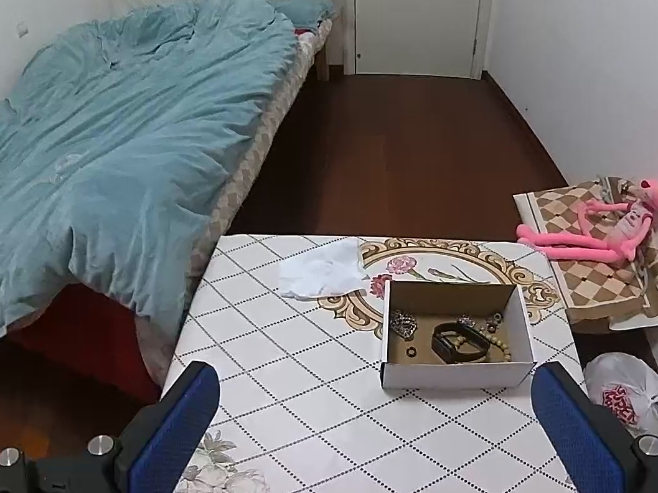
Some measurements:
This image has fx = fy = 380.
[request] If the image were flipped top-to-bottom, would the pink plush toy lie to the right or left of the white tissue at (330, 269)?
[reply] Right.
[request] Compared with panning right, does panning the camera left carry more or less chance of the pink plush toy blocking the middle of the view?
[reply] Less.
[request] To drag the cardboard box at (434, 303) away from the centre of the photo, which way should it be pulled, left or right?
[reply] Right.
